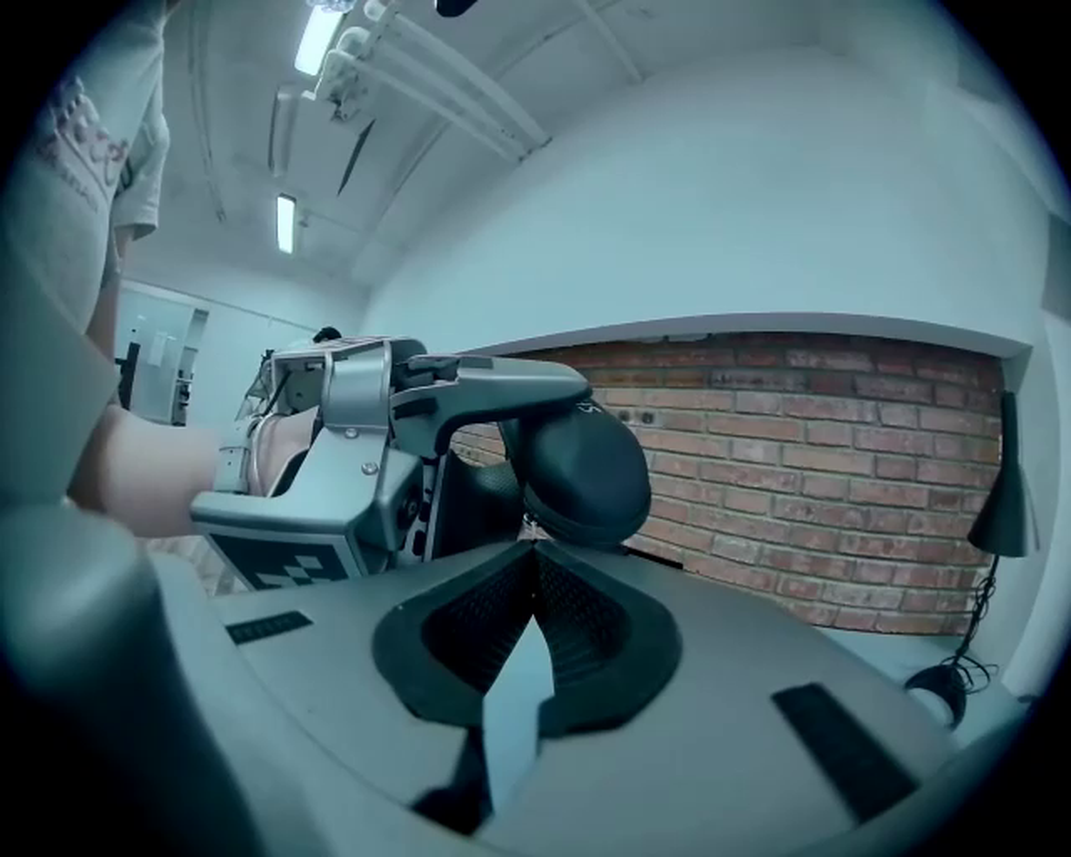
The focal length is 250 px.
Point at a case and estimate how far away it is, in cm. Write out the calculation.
Position in the image: (576, 469)
Endpoints: (522, 480), (647, 469)
Span in pixels = sqrt((647 - 522)**2 + (480 - 469)**2) = 125 px
True span ~ 6.2 cm
Depth = focal length * true span / span in pixels = 250 * 6.2 / 125 = 12.4 cm
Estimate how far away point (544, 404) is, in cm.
13.2
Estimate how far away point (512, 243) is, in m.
1.079
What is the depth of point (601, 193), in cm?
76.5
